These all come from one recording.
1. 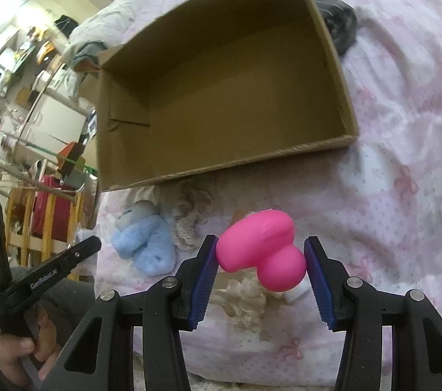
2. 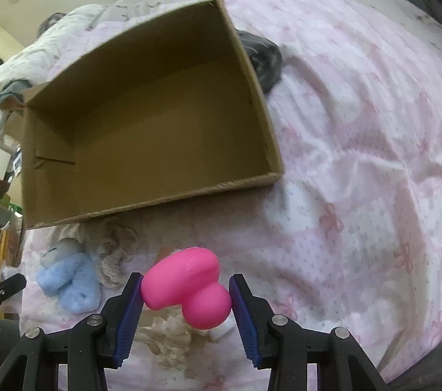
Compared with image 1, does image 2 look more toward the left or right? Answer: right
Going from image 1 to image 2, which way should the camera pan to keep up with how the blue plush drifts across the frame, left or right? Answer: left
